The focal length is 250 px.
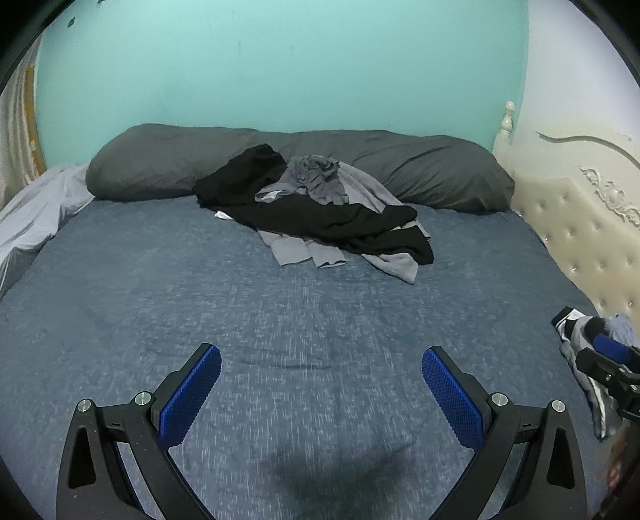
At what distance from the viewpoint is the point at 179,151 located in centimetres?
67.2

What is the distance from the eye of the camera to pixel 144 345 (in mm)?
323

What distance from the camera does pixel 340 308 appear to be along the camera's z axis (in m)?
0.452

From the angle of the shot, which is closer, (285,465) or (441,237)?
(285,465)

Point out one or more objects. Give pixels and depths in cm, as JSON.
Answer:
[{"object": "long dark grey bolster pillow", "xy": [432, 172], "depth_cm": 80.7}, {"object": "mottled blue bedspread", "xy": [200, 304], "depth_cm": 41.0}, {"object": "turquoise wall", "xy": [280, 72], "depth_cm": 73.8}]

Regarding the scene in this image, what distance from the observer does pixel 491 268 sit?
0.602m

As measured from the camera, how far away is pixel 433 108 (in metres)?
0.887

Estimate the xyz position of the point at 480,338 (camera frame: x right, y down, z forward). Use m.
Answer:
(0.325, 0.137, 0.417)

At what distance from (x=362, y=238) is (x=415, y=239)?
0.149 meters

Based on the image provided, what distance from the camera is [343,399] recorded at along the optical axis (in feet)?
1.035

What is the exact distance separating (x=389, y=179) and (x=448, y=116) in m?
0.587

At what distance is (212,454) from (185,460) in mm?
41

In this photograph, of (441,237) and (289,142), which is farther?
(289,142)

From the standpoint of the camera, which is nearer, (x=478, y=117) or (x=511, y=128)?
(x=511, y=128)

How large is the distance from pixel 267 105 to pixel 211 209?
1.712ft

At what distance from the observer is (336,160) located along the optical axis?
0.732m

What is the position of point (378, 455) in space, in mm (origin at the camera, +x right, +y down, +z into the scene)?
(75, 244, 255)

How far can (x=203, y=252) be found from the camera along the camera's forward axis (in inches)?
20.53
